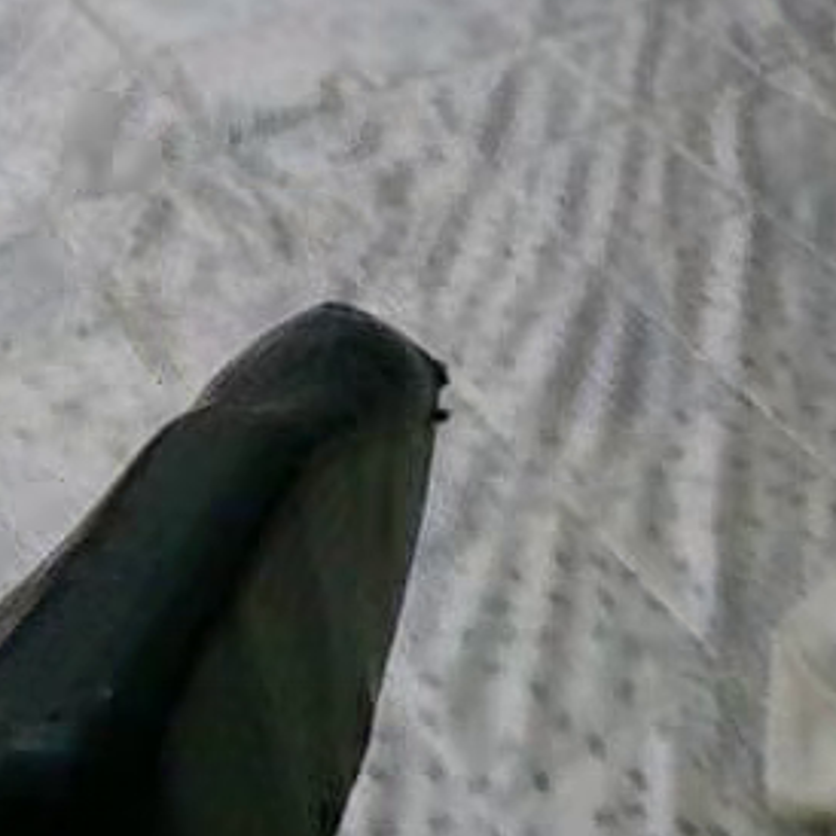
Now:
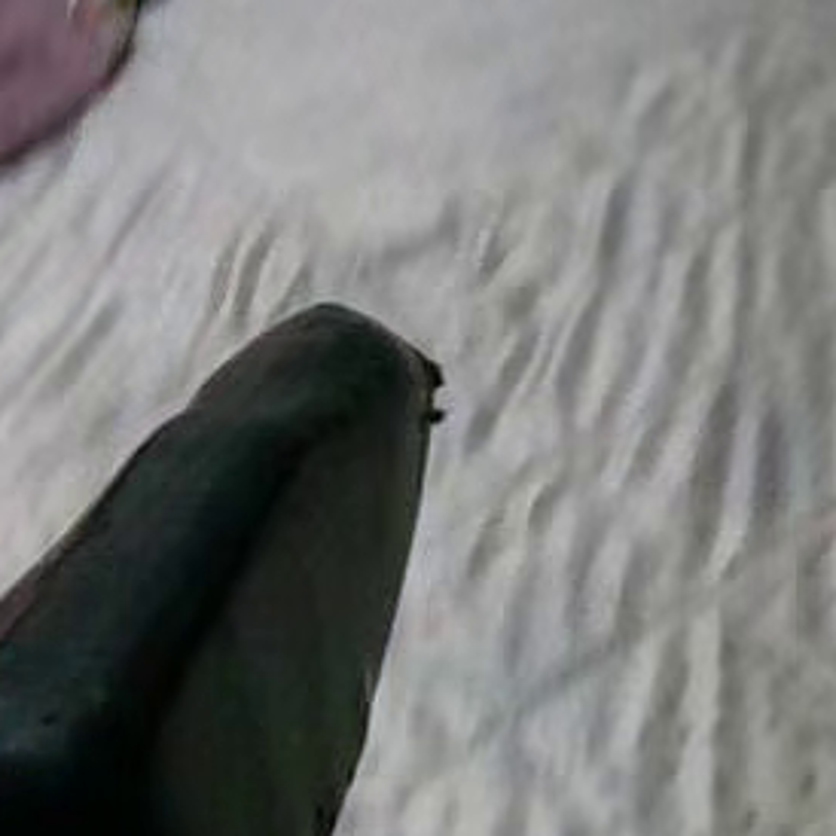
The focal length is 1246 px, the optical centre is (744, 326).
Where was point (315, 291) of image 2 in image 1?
[179, 155]
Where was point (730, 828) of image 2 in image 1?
[543, 731]
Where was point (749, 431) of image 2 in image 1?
[612, 337]
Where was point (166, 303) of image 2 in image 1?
[17, 154]
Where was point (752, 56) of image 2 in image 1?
out of view
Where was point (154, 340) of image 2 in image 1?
[0, 192]
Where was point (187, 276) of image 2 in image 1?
[43, 127]
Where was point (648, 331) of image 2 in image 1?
[522, 226]
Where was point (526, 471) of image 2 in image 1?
hidden
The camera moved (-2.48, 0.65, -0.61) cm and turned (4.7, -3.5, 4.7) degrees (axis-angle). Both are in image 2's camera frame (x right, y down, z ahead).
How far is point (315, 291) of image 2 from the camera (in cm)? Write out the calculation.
Same point in image 1: (179, 155)
Lens distortion: small
Corrected for the turn = (179, 155) rotated by (-4.7, 3.5, -4.7) degrees = (264, 303)
Parallax in x = 264 - 315 = -51 px
Pixels from centre = 264 - 744 = -480 px
Depth = (focal length · move right - pixels from centre · move ahead) / parallax = (1246 · (-2.48) - (-480) · (-0.61)) / (-51) = (-3090.08 - 292.8) / (-51) = -3382.88 / (-51) = 66.3 cm
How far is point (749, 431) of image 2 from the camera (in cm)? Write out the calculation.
Same point in image 1: (612, 337)
Lens distortion: small
Corrected for the turn = (612, 337) rotated by (-4.7, 3.5, -4.7) degrees = (694, 447)
Parallax in x = 694 - 749 = -55 px
Pixels from centre = 694 - 744 = -50 px
Depth = (focal length · move right - pixels from centre · move ahead) / parallax = (1246 · (-2.48) - (-50) · (-0.61)) / (-55) = (-3090.08 - 30.5) / (-55) = -3120.58 / (-55) = 56.7 cm
